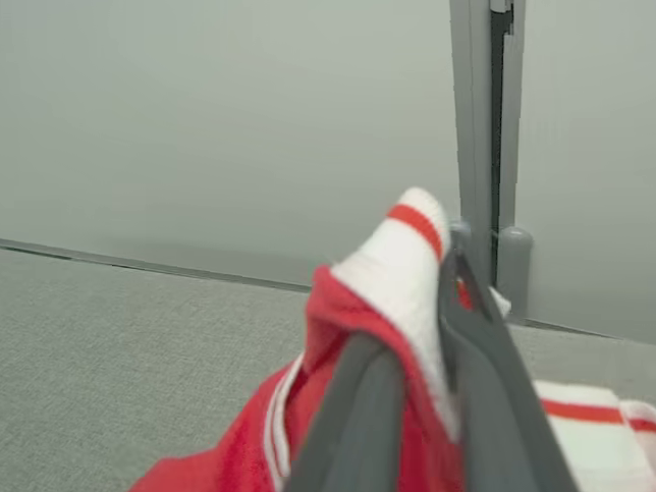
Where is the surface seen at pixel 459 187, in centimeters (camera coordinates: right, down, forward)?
(14.8, -6.6, 54.8)

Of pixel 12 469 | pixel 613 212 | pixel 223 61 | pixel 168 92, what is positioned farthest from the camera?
pixel 168 92

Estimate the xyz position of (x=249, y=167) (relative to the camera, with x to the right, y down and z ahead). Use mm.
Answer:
(-97, -101, 663)

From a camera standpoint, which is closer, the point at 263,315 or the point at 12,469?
the point at 12,469

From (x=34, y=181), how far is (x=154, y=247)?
0.218 metres

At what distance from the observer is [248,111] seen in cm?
60.5

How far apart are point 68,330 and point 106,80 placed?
39.3cm

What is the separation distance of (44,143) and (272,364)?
2.136 ft

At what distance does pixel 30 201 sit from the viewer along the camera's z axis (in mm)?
936

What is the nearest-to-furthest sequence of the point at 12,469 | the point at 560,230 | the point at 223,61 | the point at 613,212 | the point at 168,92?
the point at 12,469 < the point at 613,212 < the point at 560,230 < the point at 223,61 < the point at 168,92

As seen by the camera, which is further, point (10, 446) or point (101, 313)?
point (101, 313)

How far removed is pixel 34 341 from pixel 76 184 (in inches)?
20.30

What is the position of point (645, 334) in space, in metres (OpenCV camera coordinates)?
(0.396, 0.115, 0.566)

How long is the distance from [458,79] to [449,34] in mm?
45

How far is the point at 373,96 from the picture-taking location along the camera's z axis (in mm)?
520

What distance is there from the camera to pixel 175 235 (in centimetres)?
82.5

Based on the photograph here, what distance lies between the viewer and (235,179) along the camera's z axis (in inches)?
27.05

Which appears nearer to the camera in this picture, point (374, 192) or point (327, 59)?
point (327, 59)

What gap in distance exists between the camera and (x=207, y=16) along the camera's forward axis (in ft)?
1.795

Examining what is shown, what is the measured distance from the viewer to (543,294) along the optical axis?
600 mm

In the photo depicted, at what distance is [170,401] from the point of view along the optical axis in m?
0.320

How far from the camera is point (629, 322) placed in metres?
0.567

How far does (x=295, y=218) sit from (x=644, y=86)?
450mm
